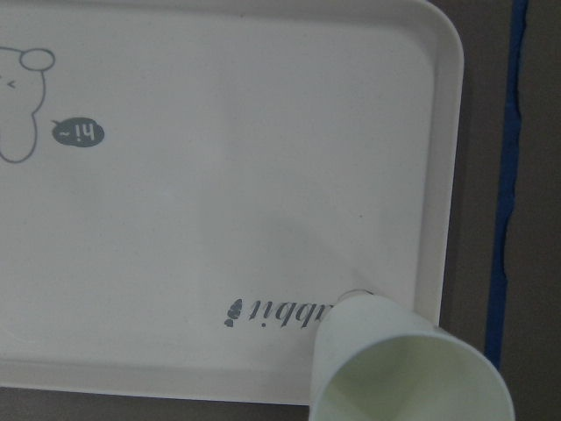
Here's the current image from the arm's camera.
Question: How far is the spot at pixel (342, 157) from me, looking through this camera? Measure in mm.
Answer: 224 mm

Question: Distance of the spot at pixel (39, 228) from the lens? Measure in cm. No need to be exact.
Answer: 23 cm

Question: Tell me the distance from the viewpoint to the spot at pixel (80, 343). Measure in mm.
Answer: 232 mm

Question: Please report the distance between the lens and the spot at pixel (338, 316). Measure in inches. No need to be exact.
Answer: 8 in

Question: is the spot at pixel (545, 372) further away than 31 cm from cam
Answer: no

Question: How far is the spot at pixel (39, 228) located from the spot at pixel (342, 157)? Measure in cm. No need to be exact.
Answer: 17 cm

